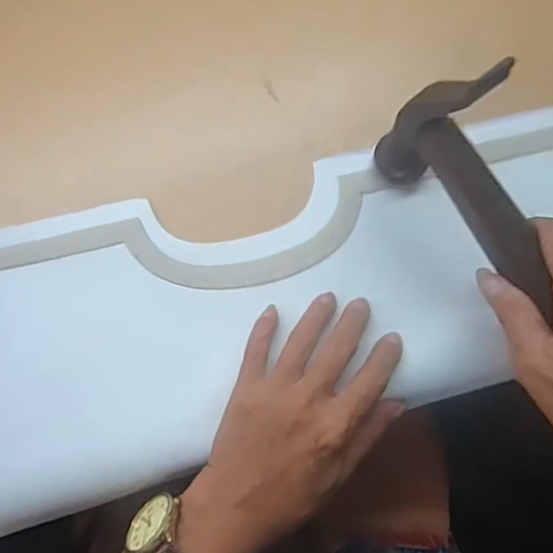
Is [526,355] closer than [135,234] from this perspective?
Yes

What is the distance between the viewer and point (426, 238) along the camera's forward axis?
13.06 inches

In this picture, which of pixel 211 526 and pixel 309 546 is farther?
pixel 309 546

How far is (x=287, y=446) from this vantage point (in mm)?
271

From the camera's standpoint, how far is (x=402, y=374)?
0.320 metres

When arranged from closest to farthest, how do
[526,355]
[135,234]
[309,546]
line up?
[526,355] → [135,234] → [309,546]

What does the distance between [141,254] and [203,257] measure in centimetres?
3.9

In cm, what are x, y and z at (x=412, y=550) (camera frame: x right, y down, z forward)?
(10.4, 21.5, 42.3)

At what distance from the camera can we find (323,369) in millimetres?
283

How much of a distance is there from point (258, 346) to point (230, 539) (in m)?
0.102

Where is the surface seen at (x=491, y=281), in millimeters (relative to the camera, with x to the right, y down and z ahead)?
(109, 3, 290)

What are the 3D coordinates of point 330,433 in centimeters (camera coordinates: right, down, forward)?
(2.6, 8.0, 27.1)

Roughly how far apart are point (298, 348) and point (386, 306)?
2.75 inches

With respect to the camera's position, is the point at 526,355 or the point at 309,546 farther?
the point at 309,546

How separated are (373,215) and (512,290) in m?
0.093

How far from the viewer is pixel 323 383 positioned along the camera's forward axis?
280 millimetres

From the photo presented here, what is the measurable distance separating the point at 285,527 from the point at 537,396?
0.138m

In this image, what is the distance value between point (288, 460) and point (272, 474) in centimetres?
1.1

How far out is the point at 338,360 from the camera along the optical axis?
0.284 metres

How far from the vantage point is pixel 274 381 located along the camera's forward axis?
0.938 feet

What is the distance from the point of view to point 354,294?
331 millimetres

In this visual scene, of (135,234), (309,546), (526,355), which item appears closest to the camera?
(526,355)

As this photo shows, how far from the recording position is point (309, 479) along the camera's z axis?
0.271m
